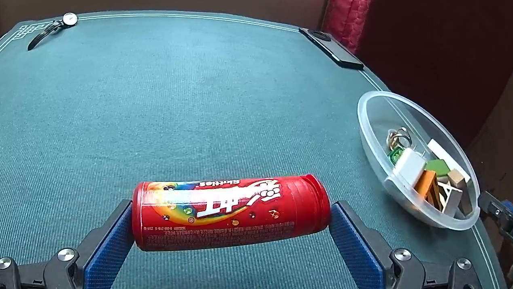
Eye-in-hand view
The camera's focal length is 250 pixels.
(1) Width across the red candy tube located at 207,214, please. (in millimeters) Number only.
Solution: 29
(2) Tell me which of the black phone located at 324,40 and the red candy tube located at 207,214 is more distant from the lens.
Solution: black phone
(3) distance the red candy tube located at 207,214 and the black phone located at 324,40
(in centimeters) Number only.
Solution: 50.6
